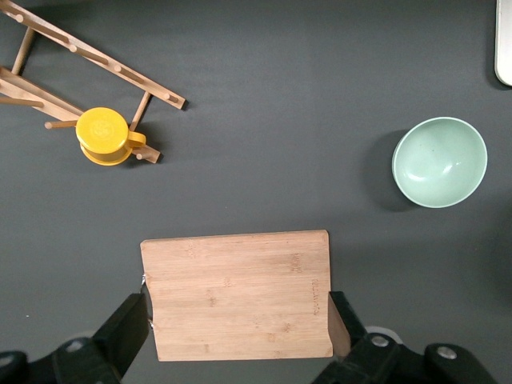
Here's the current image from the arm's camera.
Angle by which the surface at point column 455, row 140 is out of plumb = 39°
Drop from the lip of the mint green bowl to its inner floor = 4.4 cm
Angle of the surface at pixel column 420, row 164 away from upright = 87°
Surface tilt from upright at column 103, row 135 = 60°
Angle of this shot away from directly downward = 10°
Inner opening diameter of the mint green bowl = 12.4 cm
